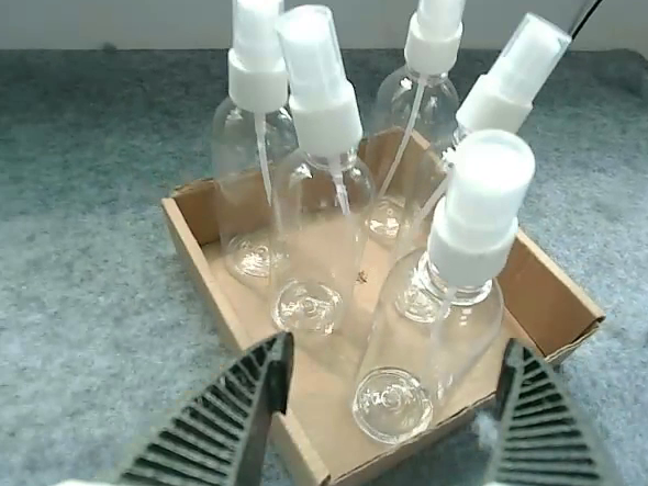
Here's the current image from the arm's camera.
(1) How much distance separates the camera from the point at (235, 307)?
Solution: approximately 10.0 inches
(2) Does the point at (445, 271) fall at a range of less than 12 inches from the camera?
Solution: yes
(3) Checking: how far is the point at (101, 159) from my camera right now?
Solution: approximately 12.4 inches
